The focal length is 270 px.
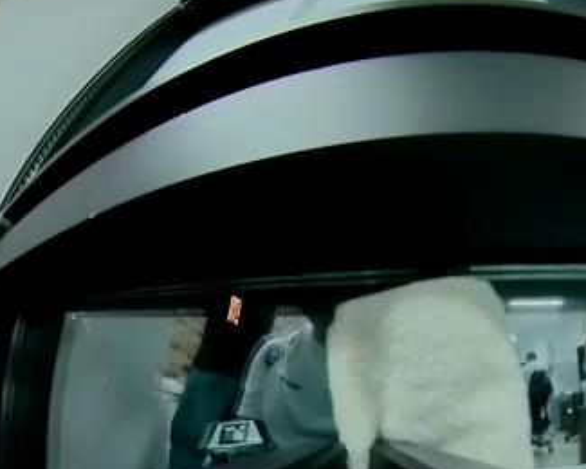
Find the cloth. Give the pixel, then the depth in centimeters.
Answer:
(422,367), 8.0 centimeters

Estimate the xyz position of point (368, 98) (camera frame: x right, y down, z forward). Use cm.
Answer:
(2.6, -5.2, 9.9)

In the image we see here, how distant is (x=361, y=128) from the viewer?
0.294 feet

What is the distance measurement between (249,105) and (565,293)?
224 mm

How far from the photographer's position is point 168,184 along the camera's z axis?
0.401ft

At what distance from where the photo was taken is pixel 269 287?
0.654ft

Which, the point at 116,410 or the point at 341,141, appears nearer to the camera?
the point at 341,141

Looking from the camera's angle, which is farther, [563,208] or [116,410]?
[116,410]

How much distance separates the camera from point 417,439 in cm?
7.5

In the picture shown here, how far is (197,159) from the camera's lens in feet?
0.401

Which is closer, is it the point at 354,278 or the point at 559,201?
the point at 559,201

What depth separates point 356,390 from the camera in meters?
0.091

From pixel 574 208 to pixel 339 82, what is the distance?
111 millimetres

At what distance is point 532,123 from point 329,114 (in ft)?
0.227

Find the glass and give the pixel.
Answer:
[127,383]

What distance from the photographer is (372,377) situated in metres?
0.090

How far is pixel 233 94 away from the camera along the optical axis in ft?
0.483

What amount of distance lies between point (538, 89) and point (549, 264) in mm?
94

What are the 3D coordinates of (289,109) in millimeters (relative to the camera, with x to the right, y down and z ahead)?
(-3, -52, 114)
